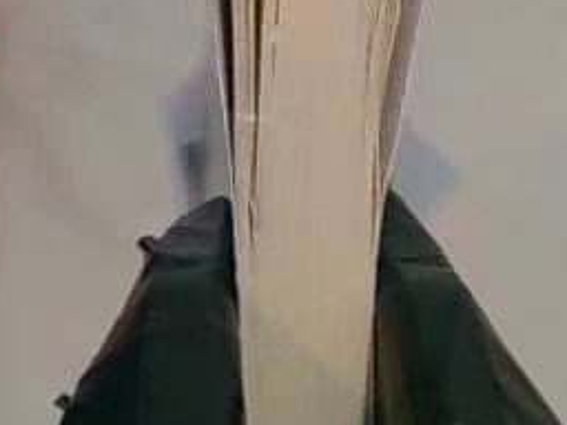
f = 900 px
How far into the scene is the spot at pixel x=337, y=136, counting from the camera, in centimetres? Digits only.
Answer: 8.7
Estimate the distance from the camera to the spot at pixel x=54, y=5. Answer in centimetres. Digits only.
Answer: 80.1
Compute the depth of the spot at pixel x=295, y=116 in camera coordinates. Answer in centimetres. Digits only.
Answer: 8.7
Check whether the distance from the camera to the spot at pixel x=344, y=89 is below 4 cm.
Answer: no
